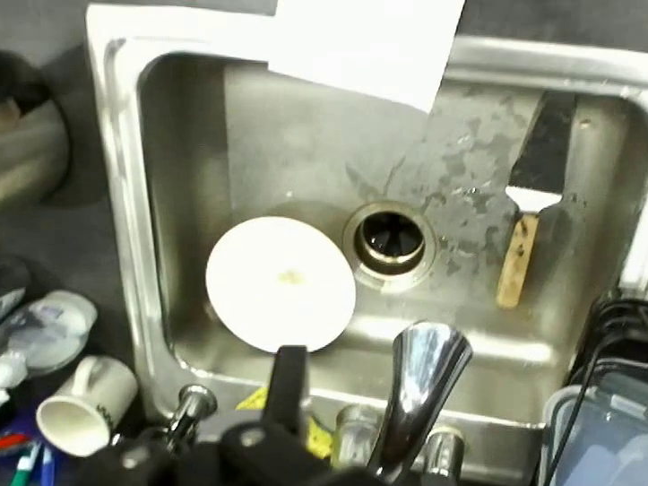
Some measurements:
(1) Within the camera frame, is the white mug situated up or down from the handle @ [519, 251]?
1: down
2: up
Solution: 1: down
(2) Direction check: does moving the handle to the soap bottle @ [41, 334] mean going left or right in the image?
1: left
2: right
Solution: 1: left
(3) In terms of width, is the white mug smaller than 0.03 metres?
1: No
2: Yes
Solution: 1: No
